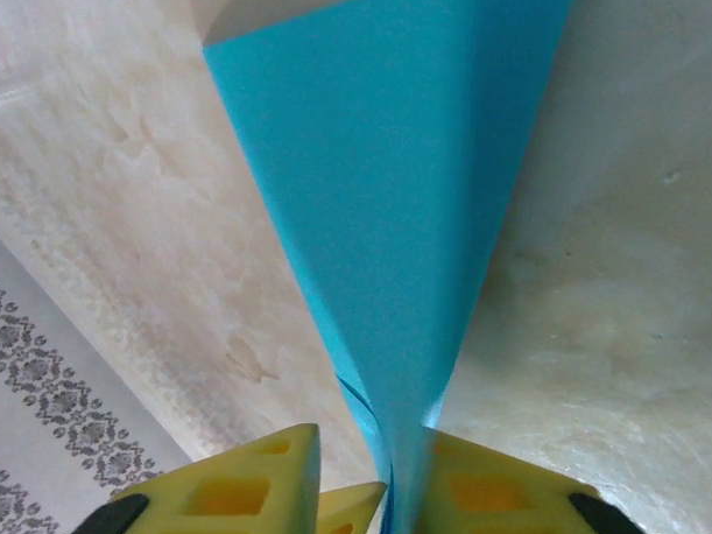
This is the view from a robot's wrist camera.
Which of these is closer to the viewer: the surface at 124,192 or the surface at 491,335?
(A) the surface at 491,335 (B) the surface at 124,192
A
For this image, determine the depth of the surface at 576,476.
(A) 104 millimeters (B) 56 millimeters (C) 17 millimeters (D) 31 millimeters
A
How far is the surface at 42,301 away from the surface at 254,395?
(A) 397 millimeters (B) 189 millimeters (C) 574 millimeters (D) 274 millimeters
C
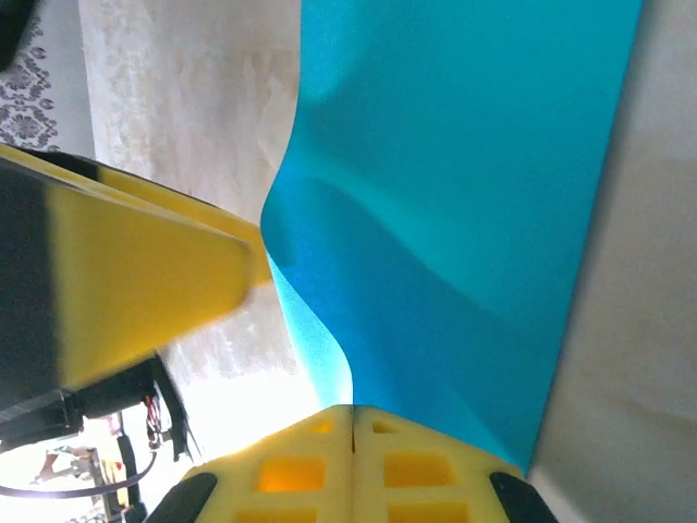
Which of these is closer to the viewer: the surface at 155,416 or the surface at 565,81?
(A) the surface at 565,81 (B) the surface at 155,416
A
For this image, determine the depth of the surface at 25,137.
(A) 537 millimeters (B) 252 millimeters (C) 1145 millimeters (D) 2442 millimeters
A
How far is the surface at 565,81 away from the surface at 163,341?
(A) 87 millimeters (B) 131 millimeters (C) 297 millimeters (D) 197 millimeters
A
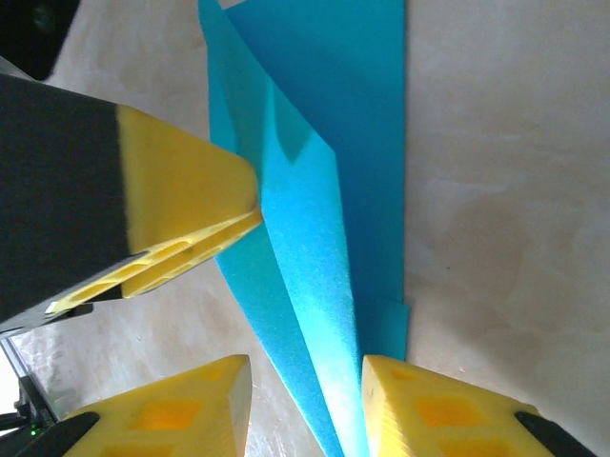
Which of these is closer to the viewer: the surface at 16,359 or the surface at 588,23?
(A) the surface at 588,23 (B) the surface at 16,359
A
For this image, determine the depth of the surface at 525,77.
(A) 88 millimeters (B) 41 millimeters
A
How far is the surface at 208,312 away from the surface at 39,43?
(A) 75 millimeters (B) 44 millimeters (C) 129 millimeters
C
